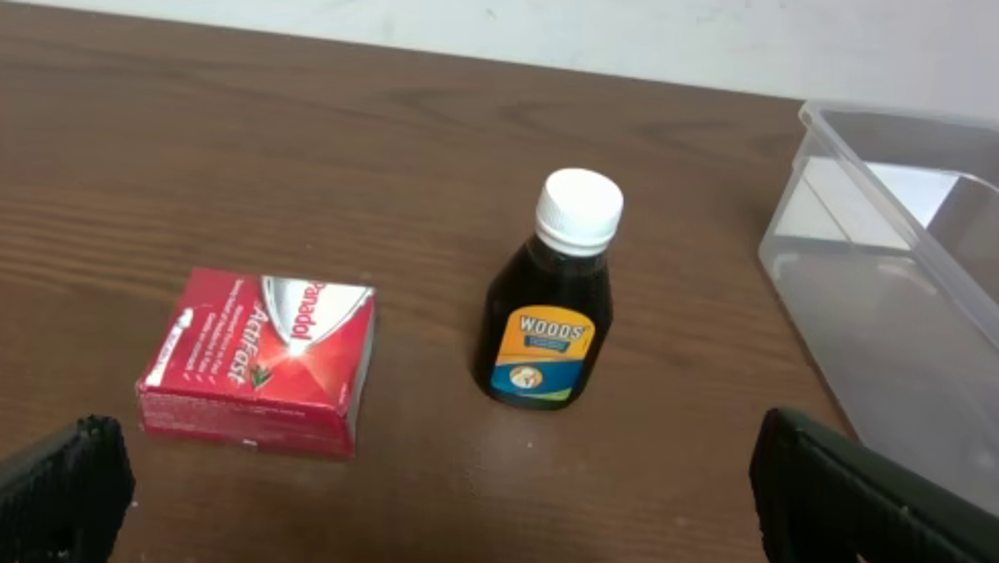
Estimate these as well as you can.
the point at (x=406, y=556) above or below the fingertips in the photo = below
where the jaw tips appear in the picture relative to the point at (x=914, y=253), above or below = below
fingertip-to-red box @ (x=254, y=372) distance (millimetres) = 182
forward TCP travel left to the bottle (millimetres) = 148
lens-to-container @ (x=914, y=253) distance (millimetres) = 275
